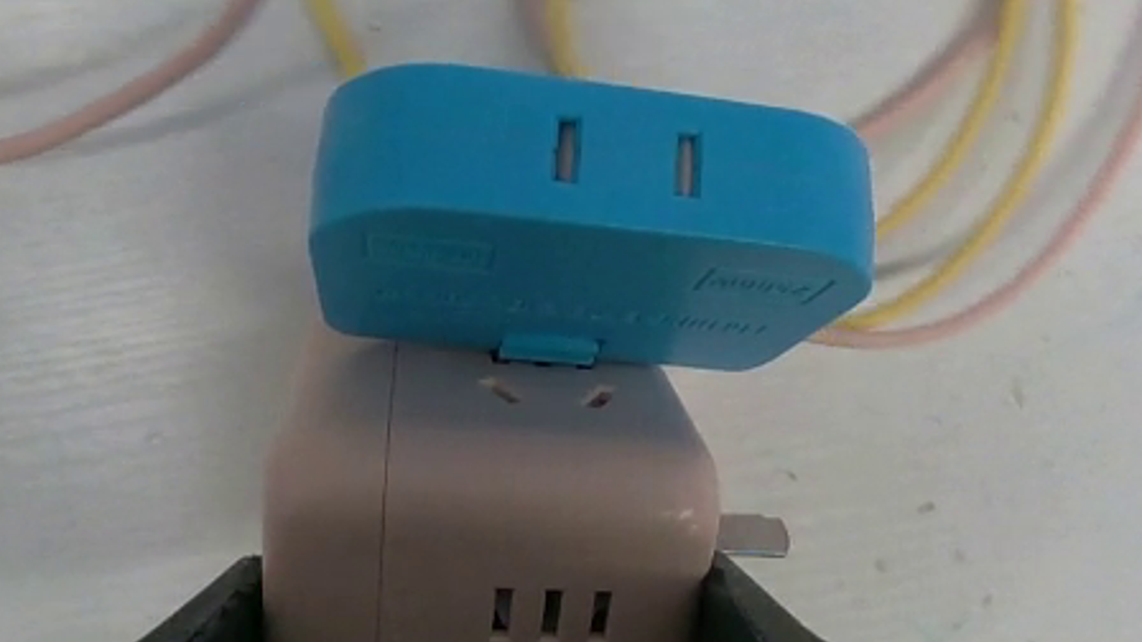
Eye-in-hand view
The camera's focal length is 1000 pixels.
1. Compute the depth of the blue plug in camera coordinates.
around 3.9 in
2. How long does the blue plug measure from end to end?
around 2.3 in
